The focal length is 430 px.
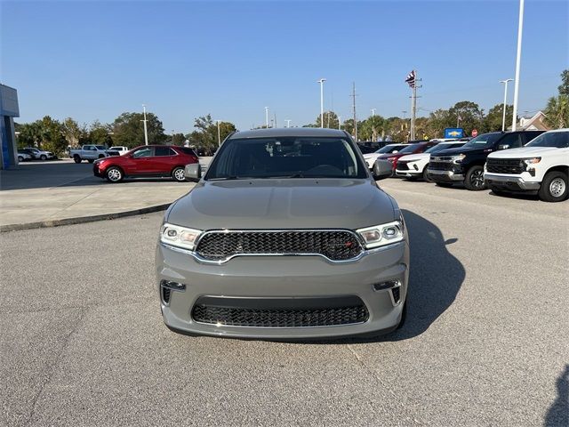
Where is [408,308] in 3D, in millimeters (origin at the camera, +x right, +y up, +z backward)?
(1179, -900, -4098)

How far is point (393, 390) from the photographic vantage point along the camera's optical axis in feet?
9.25

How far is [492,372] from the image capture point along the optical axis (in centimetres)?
303

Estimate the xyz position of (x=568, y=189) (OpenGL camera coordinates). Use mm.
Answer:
(7330, 631, -11125)

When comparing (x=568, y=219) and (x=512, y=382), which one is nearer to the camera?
(x=512, y=382)

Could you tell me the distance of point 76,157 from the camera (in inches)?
1870

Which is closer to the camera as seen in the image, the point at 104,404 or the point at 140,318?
the point at 104,404

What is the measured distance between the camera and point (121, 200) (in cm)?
1255

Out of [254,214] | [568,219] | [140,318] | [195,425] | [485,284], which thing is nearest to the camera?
[195,425]

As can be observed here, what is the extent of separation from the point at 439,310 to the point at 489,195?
1021 cm

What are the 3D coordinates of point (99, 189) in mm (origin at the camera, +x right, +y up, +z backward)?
(-6877, 874, -15992)

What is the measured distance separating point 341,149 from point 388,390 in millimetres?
2725

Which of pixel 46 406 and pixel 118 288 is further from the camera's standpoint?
pixel 118 288

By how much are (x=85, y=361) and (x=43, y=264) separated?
11.0 ft

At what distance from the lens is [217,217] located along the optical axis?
312 cm

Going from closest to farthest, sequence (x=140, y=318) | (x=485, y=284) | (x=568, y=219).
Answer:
(x=140, y=318) < (x=485, y=284) < (x=568, y=219)

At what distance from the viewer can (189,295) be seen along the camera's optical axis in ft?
9.84

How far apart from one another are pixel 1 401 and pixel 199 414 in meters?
1.31

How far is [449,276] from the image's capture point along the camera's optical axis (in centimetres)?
512

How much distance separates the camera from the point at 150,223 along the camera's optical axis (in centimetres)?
916

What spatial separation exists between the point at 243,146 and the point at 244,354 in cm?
242

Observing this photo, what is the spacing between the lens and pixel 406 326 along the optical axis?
3.71 m

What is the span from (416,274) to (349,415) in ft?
9.23
